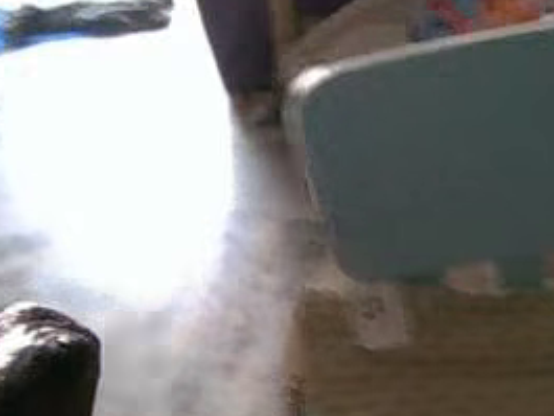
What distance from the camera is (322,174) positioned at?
0.688m

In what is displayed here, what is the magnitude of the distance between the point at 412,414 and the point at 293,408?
0.099m

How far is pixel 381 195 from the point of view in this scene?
0.703 metres

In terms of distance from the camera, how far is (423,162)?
0.698 meters

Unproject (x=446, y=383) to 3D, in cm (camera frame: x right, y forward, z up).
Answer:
(13.6, 66.8, -14.1)

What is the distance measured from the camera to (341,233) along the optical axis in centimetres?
70.9

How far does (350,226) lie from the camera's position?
70.9 cm

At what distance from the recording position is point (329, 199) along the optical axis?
0.696m

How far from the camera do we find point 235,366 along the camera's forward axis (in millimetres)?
1328

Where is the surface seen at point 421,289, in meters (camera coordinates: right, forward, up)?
(0.126, 0.733, -0.072)

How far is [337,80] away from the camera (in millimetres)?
663

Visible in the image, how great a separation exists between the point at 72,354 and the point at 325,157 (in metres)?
0.594

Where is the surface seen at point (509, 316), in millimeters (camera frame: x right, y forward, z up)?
(200, 722, -94)

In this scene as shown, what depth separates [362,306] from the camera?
706 mm
